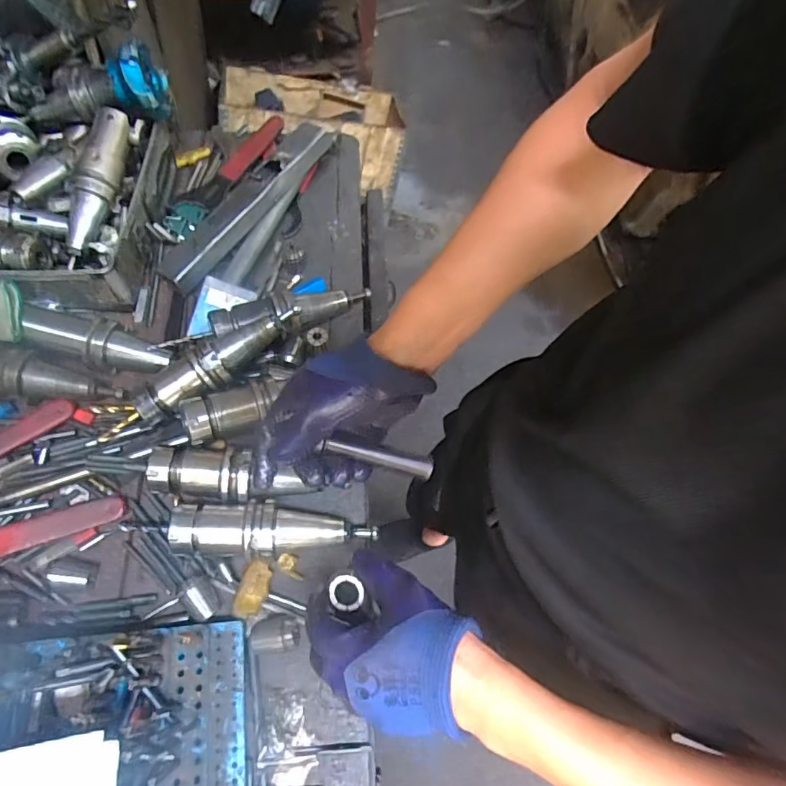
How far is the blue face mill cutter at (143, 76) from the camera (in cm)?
62.9
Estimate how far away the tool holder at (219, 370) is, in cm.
54.2
